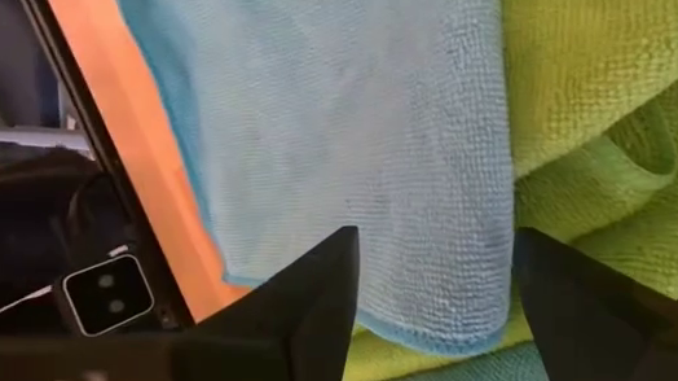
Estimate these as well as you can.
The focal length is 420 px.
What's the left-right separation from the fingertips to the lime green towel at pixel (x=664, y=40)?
I'd say 4.6 cm to the right.
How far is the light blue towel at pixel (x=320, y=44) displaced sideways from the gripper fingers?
4.3 cm to the left or so.
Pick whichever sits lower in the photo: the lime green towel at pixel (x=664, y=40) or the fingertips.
The fingertips are lower in the photo.
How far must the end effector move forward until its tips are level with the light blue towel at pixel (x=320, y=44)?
Close to 7.6 cm.
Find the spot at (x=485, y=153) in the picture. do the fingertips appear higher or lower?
In the picture, the fingertips appear lower than the spot at (x=485, y=153).
